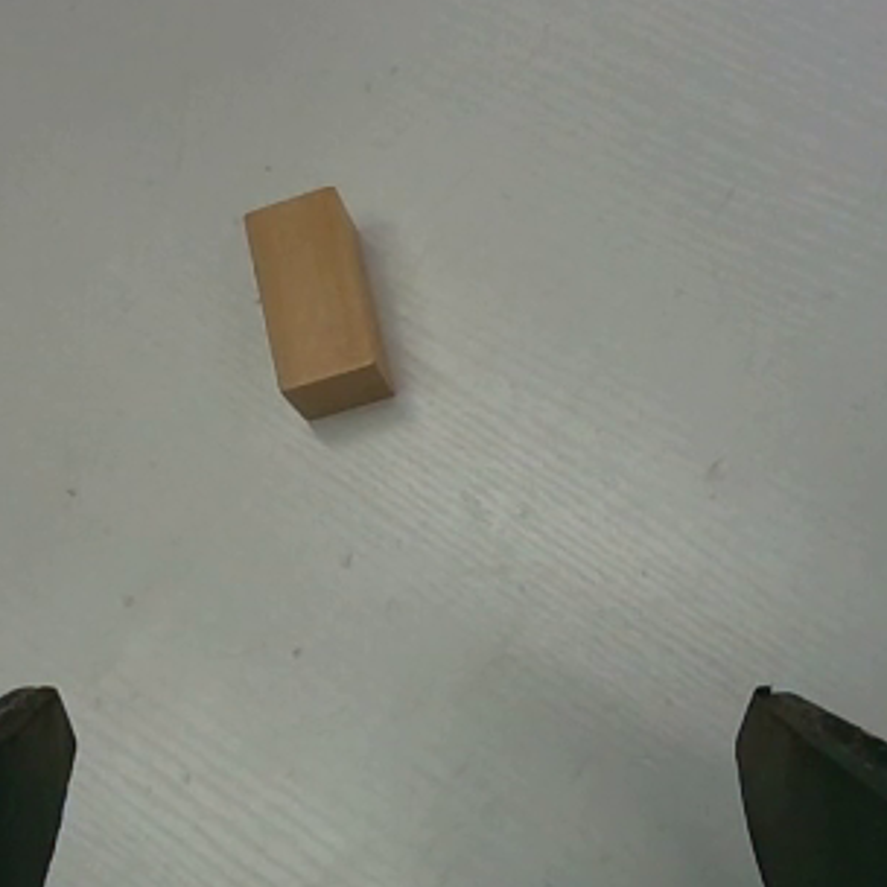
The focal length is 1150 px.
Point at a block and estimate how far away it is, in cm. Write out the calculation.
Pixel: (304, 240)
Edges: (292, 198), (341, 409)
Apparent span = sqrt((341 - 292)**2 + (409 - 198)**2) = 217 px
Physical span ~ 5.4 cm
Depth = focal length * physical span / apparent span = 1150 * 5.4 / 217 = 28.6 cm
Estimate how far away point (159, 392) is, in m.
0.312
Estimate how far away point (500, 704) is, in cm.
27.7
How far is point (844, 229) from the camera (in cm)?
28.1
